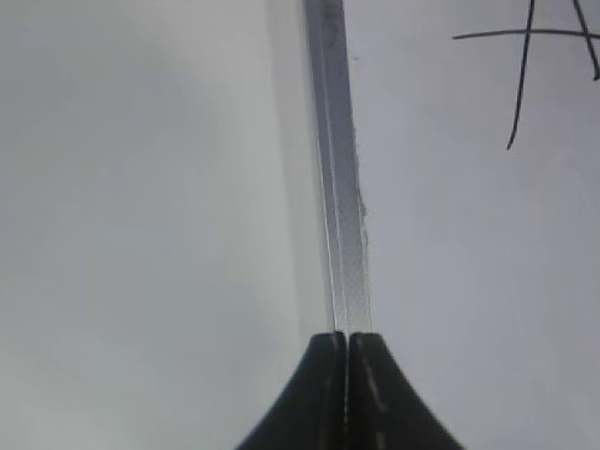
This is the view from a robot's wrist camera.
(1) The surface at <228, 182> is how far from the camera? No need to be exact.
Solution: Approximately 11 inches.
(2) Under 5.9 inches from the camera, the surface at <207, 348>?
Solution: no
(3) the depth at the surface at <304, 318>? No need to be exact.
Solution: Its depth is about 12 inches.
